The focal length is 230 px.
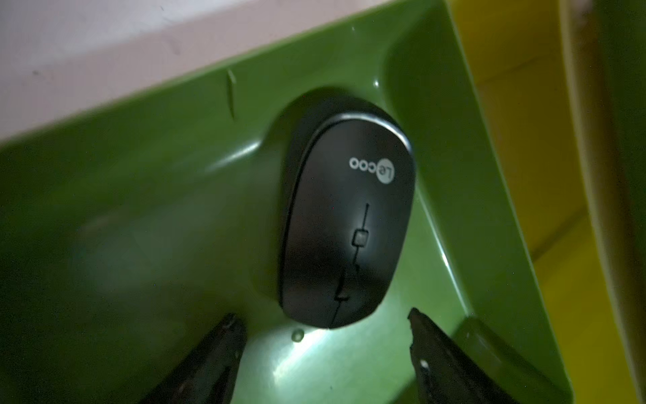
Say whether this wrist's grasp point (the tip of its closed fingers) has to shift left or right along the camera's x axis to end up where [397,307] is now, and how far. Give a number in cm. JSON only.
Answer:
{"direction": "right", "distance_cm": 4.3}

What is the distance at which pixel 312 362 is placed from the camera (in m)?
0.116

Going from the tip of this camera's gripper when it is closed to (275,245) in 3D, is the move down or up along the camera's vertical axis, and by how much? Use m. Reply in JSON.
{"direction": "up", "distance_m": 0.030}

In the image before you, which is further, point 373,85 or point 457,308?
point 457,308

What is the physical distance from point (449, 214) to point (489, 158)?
4.1cm

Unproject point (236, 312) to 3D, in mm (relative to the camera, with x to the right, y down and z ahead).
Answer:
(-39, 48, 103)

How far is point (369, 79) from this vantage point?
0.119 metres

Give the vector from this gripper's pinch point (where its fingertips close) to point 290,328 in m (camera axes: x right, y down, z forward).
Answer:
(-0.016, 0.010, 0.016)

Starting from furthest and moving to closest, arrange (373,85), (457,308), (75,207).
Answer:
1. (457,308)
2. (373,85)
3. (75,207)

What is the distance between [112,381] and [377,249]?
0.115 metres

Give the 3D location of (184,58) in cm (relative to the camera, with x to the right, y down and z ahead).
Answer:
(-5.8, -5.5, 9.4)

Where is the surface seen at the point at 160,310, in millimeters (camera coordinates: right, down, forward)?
(-67, 43, 93)

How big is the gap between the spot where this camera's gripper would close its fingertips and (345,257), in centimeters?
3.1

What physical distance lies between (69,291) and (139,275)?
22 mm

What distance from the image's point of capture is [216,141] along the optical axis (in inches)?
3.79

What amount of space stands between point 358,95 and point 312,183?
62mm

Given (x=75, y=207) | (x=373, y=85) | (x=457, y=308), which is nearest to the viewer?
(x=75, y=207)

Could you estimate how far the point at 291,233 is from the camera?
83 mm

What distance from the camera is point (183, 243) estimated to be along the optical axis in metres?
0.095

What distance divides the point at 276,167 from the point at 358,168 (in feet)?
0.137

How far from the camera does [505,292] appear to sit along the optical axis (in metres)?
0.121

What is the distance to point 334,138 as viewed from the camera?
0.279 feet

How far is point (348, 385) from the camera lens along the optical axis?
123 millimetres

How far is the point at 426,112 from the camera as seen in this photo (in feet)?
0.355

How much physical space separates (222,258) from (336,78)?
0.095 metres

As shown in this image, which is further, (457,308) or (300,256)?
(457,308)

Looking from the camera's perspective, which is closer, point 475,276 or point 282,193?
point 282,193
